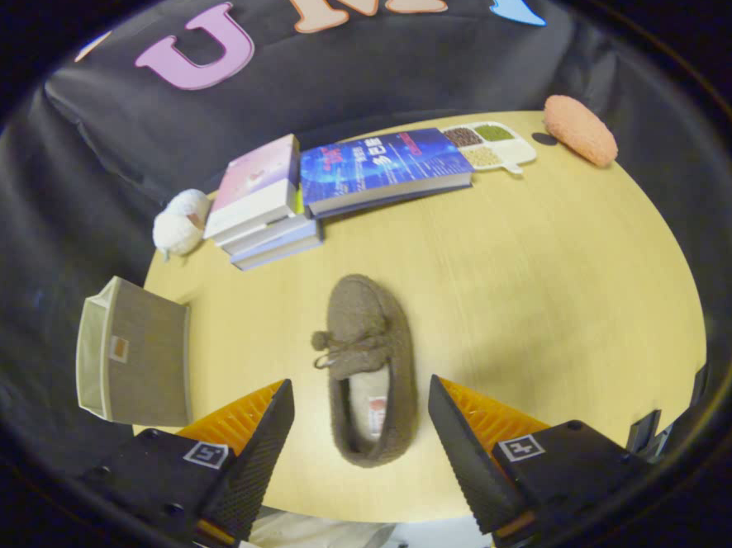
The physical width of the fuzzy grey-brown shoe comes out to 3.3 inches.
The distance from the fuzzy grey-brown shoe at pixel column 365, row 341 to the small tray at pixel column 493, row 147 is 18.1 inches.
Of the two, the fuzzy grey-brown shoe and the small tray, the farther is the small tray.
